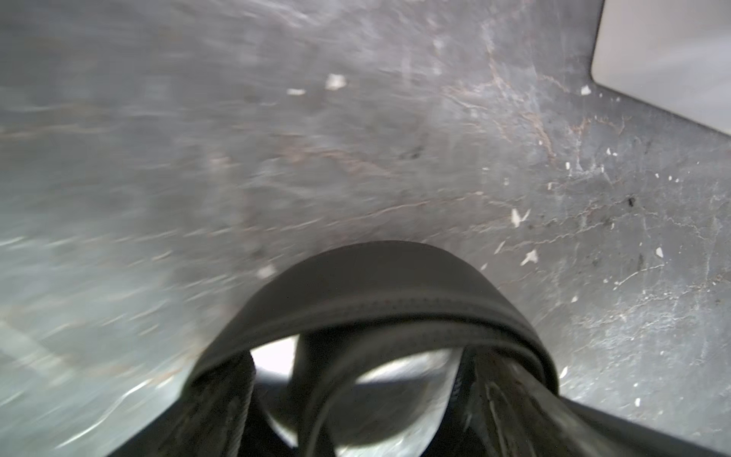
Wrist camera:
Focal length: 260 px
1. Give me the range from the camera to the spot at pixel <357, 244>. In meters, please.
roughly 0.116 m
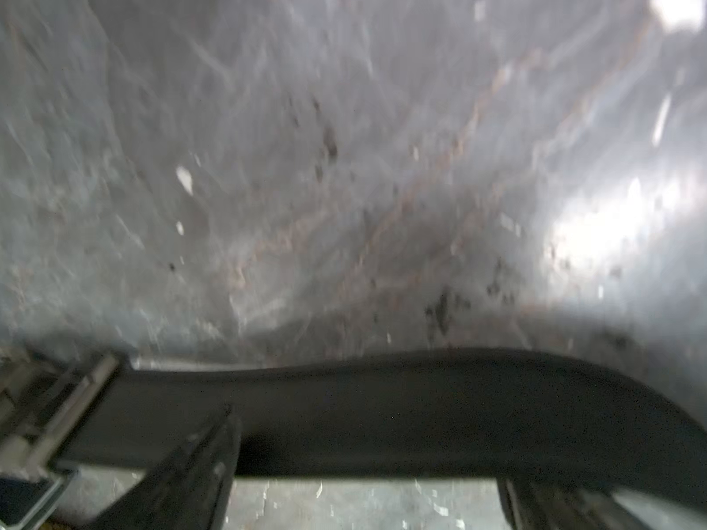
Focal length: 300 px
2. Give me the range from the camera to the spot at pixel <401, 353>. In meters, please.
roughly 0.097 m
